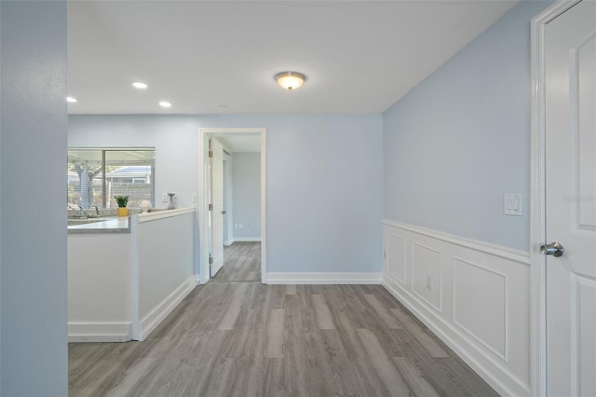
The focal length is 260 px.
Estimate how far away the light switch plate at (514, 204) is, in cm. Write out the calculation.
Opposite edges: (512, 193), (512, 215)
Real span ≈ 13.1 cm
Apparent span = 215 - 193 = 22 px
Distance = focal length * real span / apparent span = 260 * 13.1 / 22 = 154.8 cm
